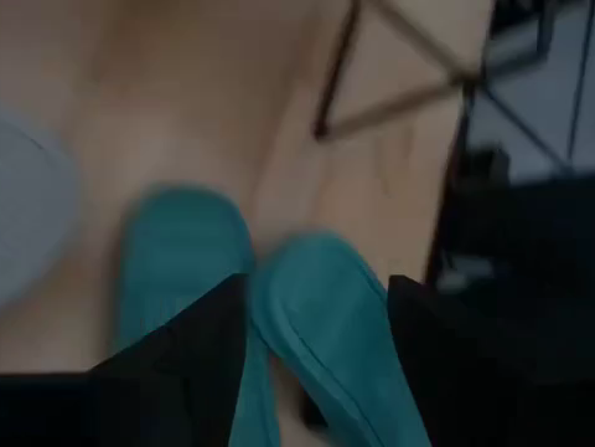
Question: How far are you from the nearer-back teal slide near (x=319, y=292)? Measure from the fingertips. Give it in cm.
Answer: 14.5 cm

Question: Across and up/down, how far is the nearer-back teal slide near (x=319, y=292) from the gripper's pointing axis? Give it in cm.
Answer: right by 1.3 cm and down by 6.9 cm

